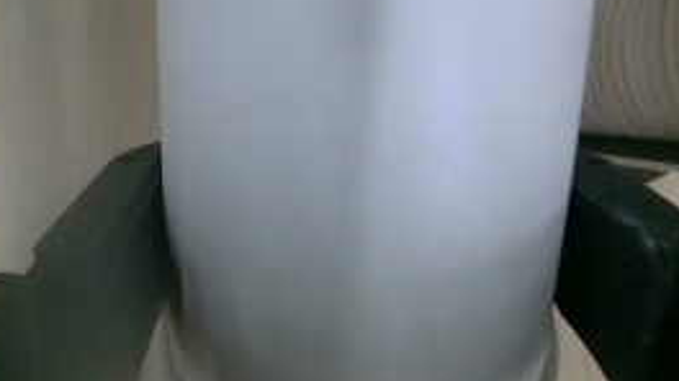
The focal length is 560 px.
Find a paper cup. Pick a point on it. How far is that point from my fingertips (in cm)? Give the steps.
Where the fingertips would meet: at (347, 176), depth ≈ 11.2 cm
Paper cup: at (363, 93), depth ≈ 6.3 cm
Ahead = object depth - fingertip depth = 6.3 - 11.2 = -4.9 cm
Right of the fingertips ≈ -0.2 cm
Down from the fingertips ≈ -1.2 cm
Total distance = √(ahead² + right² + down²) = √((-4.9)² + (-0.2)² + (-1.2)²) = 5.0 cm
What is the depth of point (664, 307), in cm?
6.8
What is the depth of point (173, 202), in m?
0.079
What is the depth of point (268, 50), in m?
0.064
